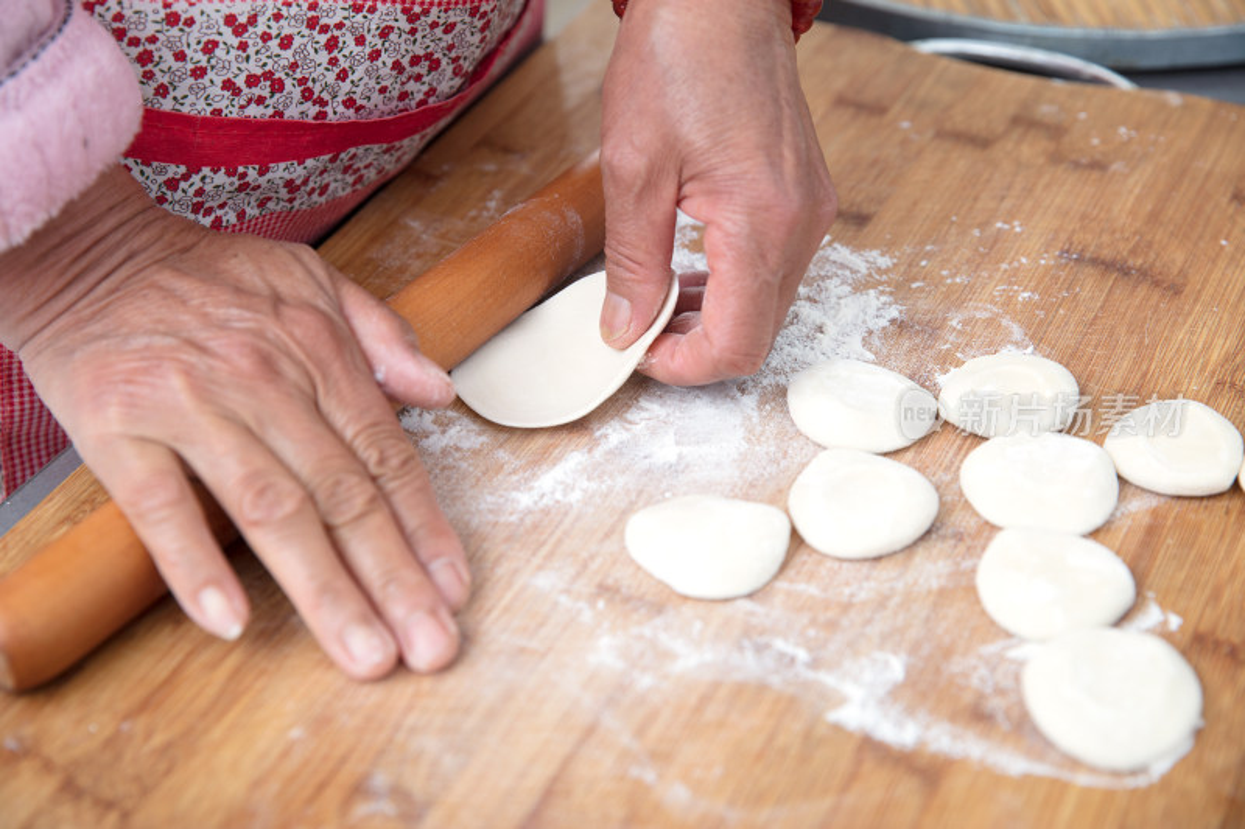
> Can u tell how long the raw dough disc near (553,361) is
(in cm) Roughly is fine. Spell it out.
eight centimetres
